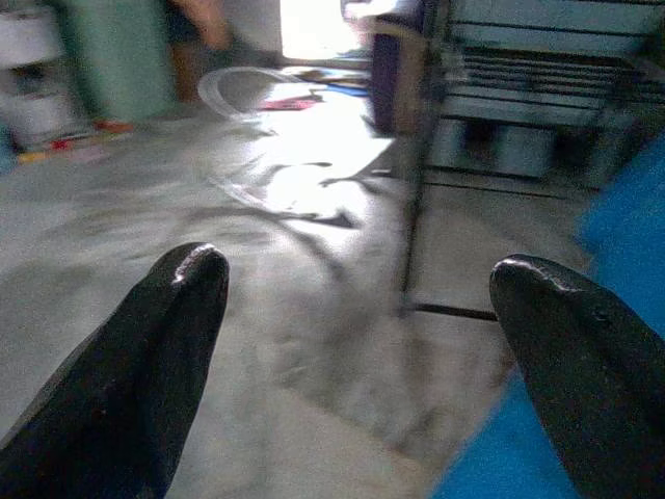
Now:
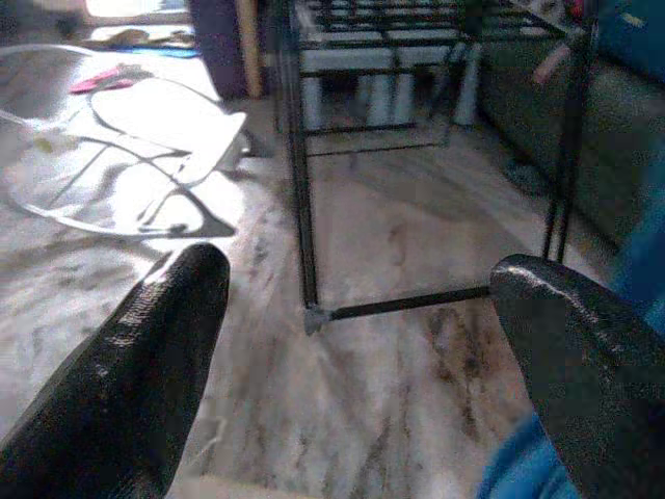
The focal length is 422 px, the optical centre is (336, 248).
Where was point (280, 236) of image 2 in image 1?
[395, 241]
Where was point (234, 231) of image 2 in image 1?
[357, 228]
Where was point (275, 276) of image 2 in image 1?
[384, 269]
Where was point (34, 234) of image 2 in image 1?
[210, 199]
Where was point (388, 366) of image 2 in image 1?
[457, 361]
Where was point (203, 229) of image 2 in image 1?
[331, 220]
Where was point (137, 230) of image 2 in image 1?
[281, 211]
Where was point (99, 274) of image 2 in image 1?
[246, 235]
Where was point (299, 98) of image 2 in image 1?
[432, 118]
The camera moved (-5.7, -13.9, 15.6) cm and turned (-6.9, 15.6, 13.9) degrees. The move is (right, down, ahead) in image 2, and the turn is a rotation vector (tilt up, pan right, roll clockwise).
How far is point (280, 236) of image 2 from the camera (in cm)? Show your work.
Match in image 1: (395, 241)
Lens distortion: small
Without the rotation = (395, 241) rotated by (6.9, -15.6, -13.9) degrees = (271, 190)
Disparity in y = 190 − 236 = -46 px
Pixels from centre = 190 − 248 = -58 px
Depth = (focal length × move down − pixels from centre × move ahead) / disparity = (422 × (-13.9) − (-58) × 15.6) / (-46) = (-5865.8 − (-904.8)) / (-46) = -4961 / (-46) = 107.8 cm
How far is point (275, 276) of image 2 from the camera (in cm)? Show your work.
Match in image 1: (384, 269)
Lens distortion: small
Without the rotation = (384, 269) rotated by (6.9, -15.6, -13.9) degrees = (267, 220)
Disparity in y = 220 − 276 = -56 px
Pixels from centre = 220 − 248 = -28 px
Depth = (focal length × move down − pixels from centre × move ahead) / disparity = (422 × (-13.9) − (-28) × 15.6) / (-56) = (-5865.8 − (-436.8)) / (-56) = -5429 / (-56) = 96.9 cm
